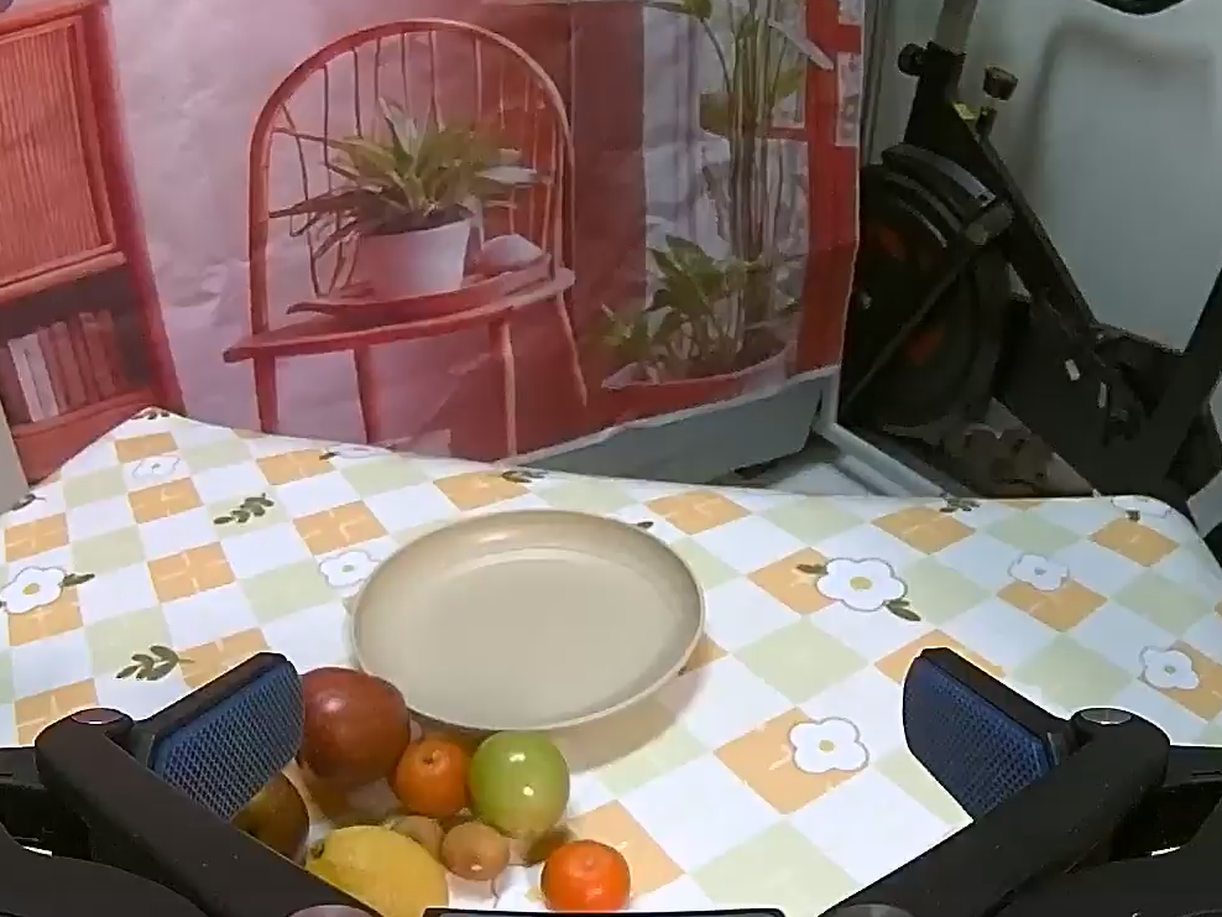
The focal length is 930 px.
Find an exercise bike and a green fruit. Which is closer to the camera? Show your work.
Exercise bike: at (971, 311), depth ≈ 137.2 cm
Green fruit: at (518, 780), depth ≈ 38.4 cm
Depths: 38.4 < 137.2
Closer: green fruit
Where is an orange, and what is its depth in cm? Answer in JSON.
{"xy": [429, 780], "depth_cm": 39.8}
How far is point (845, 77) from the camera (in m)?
1.298
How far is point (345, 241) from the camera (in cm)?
104.0
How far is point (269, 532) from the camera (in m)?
0.625
